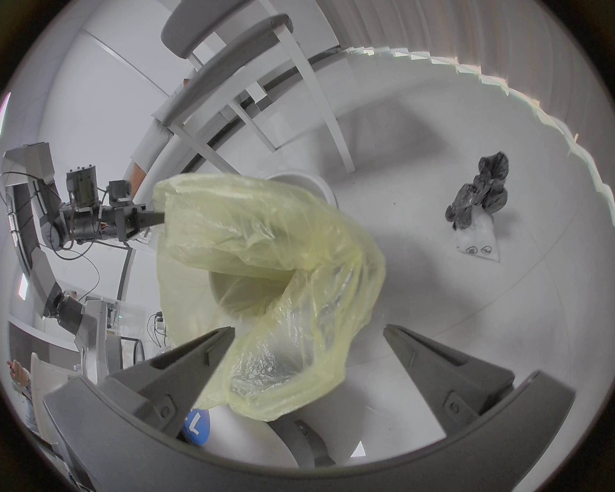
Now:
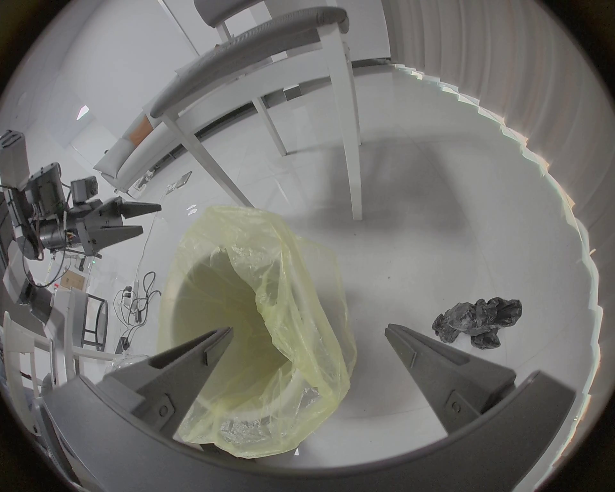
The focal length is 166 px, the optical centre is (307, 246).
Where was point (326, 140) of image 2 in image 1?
[306, 127]
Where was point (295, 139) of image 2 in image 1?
[277, 137]
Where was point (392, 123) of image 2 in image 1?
[358, 95]
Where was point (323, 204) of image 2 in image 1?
[319, 172]
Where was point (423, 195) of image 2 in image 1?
[401, 136]
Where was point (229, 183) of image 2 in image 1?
[235, 173]
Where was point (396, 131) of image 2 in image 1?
[362, 100]
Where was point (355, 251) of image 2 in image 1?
[358, 194]
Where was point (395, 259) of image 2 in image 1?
[394, 189]
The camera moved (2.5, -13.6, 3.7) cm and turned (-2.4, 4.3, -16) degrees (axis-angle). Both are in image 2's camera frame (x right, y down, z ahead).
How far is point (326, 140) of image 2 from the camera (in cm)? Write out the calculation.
In image 1: (306, 127)
Lens distortion: too large to triangulate
Estimated depth ≈ 66.8 cm
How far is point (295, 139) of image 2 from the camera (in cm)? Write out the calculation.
In image 1: (277, 137)
Lens distortion: too large to triangulate
Estimated depth ≈ 74.9 cm
